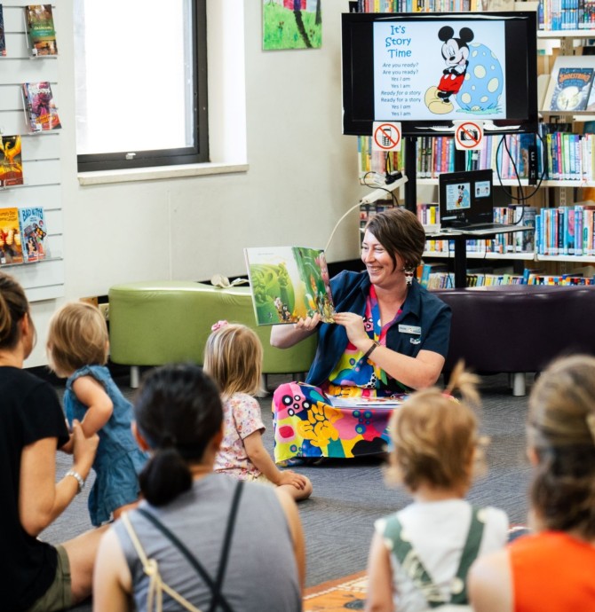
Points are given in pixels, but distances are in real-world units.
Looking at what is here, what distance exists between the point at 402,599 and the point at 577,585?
45 cm

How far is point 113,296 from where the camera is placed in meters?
9.29

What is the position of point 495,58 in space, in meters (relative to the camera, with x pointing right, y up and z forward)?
(1.02, 1.28, 9.74)

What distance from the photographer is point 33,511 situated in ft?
13.7

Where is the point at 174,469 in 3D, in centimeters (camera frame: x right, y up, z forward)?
(-19, -26, 294)

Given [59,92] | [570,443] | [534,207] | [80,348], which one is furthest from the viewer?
[534,207]

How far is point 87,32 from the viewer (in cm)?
968

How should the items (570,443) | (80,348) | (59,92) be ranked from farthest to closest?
(59,92)
(80,348)
(570,443)

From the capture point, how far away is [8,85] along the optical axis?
8574mm

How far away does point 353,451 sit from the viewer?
697 centimetres

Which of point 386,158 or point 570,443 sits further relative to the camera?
point 386,158

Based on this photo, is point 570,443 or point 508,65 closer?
point 570,443

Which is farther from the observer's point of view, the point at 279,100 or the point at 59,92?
the point at 279,100

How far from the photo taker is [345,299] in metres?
7.03

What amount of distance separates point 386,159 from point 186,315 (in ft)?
8.36

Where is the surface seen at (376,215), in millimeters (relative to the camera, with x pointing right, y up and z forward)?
(293, 332, 6937)

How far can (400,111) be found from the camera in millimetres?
9894

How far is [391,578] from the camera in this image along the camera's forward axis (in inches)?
116

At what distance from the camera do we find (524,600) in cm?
258

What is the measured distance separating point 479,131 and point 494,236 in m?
0.72

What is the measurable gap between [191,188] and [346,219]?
1753mm

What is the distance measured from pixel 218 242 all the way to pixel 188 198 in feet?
1.23

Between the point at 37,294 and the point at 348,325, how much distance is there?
2703 millimetres
